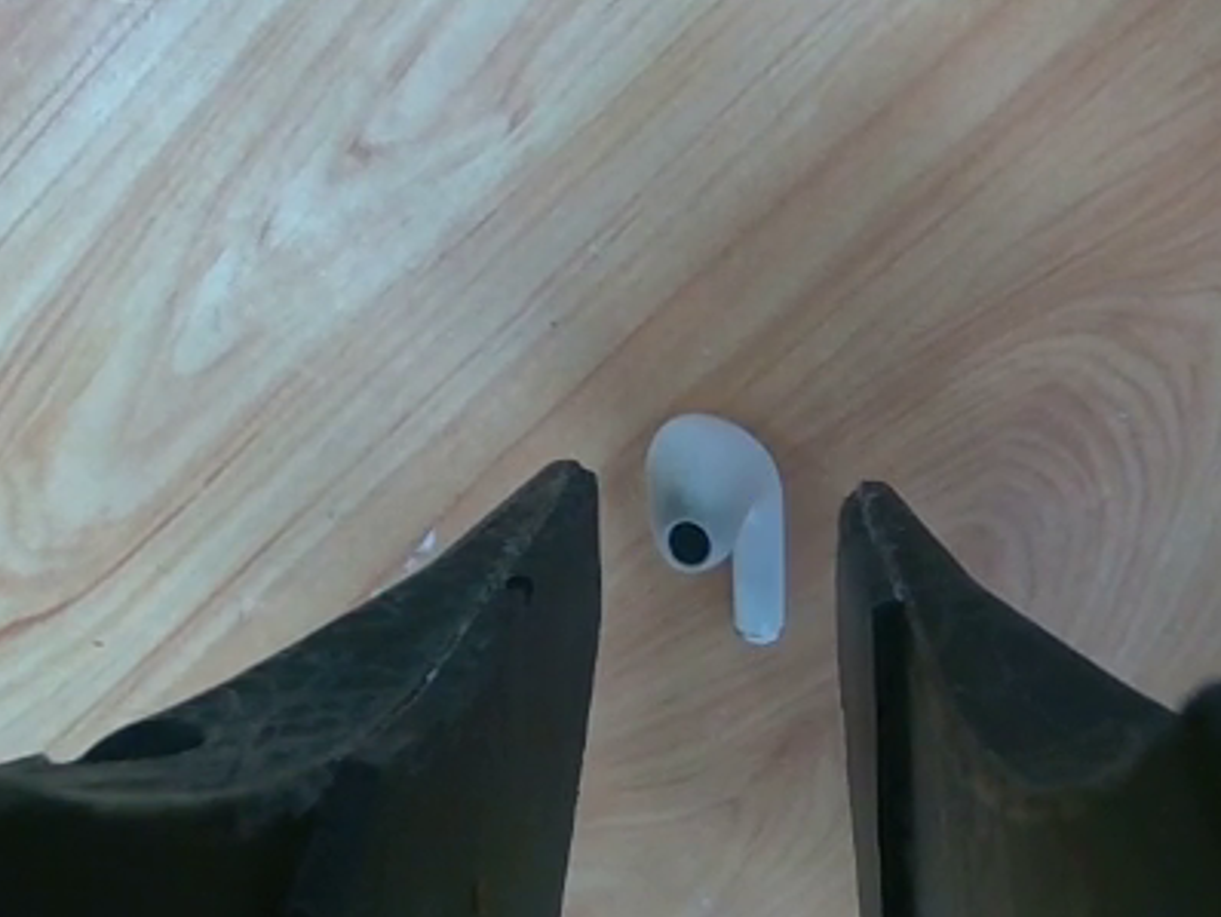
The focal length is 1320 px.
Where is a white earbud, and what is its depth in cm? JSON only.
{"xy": [710, 473], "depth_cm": 15.8}
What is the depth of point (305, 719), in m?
0.081
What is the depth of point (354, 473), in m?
0.162
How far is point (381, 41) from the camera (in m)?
0.147
